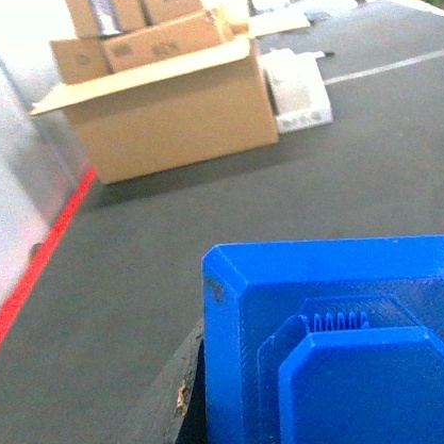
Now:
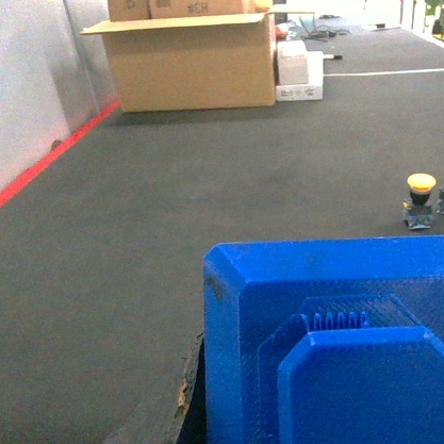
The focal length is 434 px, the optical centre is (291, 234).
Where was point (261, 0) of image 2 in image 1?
[235, 17]
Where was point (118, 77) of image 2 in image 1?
[90, 147]
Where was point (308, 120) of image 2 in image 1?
[326, 158]
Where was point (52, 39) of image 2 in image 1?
[1, 125]
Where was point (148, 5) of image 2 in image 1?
[105, 57]
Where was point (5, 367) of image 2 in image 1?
out of view
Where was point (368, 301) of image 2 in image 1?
moved
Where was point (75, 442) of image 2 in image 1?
out of view
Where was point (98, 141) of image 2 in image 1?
[83, 235]
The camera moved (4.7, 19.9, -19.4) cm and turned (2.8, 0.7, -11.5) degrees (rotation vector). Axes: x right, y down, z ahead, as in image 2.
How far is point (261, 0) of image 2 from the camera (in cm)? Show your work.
Same point in image 1: (235, 17)
Lens distortion: small
With the camera's turn undone = (235, 17) rotated by (-2.8, -0.7, 11.5) degrees = (272, 35)
Parallax in y = 35 − 0 = 35 px
Pixels from centre = 35 − 234 = -199 px
Depth = (focal length × move down − pixels from centre × move ahead) ÷ parallax = (434 × 19.9 − (-199) × (-19.4)) ÷ 35 = (8636.6 − 3860.6) ÷ 35 = 4776 ÷ 35 = 136.5 cm
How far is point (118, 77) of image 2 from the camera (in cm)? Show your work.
Same point in image 1: (90, 147)
Lens distortion: small
With the camera's turn undone = (90, 147) rotated by (-2.8, -0.7, 11.5) degrees = (105, 130)
Parallax in y = 130 − 77 = 53 px
Pixels from centre = 130 − 234 = -104 px
Depth = (focal length × move down − pixels from centre × move ahead) ÷ parallax = (434 × 19.9 − (-104) × (-19.4)) ÷ 53 = (8636.6 − 2017.6) ÷ 53 = 6619 ÷ 53 = 124.9 cm
